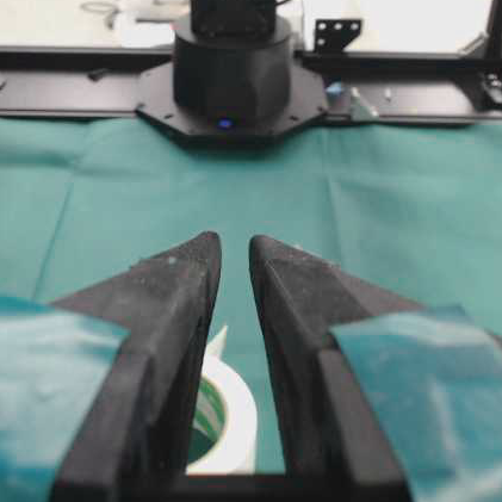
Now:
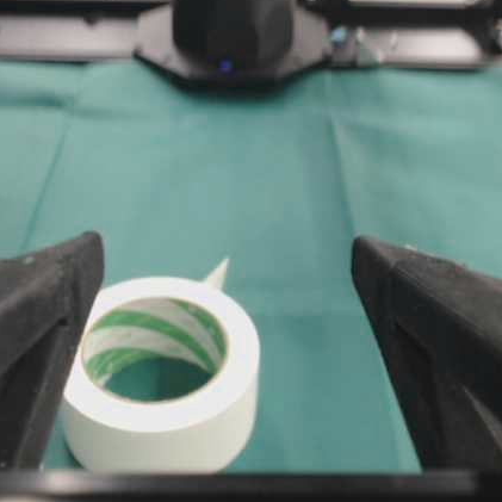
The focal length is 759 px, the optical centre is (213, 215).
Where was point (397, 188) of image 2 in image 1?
[391, 249]
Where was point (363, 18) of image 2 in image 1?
[358, 70]
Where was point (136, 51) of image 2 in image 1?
[138, 108]
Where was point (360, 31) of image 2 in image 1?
[356, 86]
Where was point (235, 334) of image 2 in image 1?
[233, 401]
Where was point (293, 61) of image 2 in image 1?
[290, 118]
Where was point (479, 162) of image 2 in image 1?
[470, 221]
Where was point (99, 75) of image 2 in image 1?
[102, 132]
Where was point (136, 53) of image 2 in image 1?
[138, 109]
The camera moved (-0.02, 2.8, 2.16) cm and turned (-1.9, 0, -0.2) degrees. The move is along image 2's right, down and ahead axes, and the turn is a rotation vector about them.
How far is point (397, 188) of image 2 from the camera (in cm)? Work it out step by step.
Same point in image 1: (391, 249)
Lens distortion: small
Corrected for the turn = (391, 249) rotated by (1.9, 0, 0.2) degrees = (391, 224)
Disparity in y = 224 - 188 = 36 px
Pixels from centre = 224 - 215 = 9 px
Depth = (focal length · move down - pixels from centre · move ahead) / disparity = (759 · 2.8 - 9 · 2.16) / 36 = (2125.2 - 19.44) / 36 = 2105.76 / 36 = 58.5 cm
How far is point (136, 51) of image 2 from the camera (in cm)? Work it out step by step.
Same point in image 1: (138, 108)
Lens distortion: small
Corrected for the turn = (138, 108) rotated by (1.9, 0, 0.2) degrees = (138, 82)
Disparity in y = 82 - 51 = 31 px
Pixels from centre = 82 - 215 = -133 px
Depth = (focal length · move down - pixels from centre · move ahead) / disparity = (759 · 2.8 - (-133) · 2.16) / 31 = (2125.2 - (-287.28)) / 31 = 2412.48 / 31 = 77.8 cm
